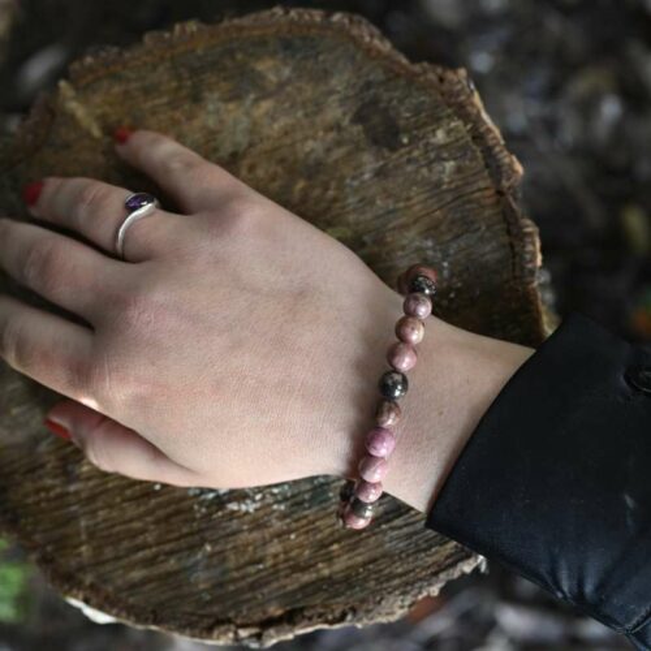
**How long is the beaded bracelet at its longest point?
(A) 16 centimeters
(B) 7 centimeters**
(B)

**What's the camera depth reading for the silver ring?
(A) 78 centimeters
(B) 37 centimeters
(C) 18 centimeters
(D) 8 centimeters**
(B)

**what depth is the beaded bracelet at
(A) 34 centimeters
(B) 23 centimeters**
(A)

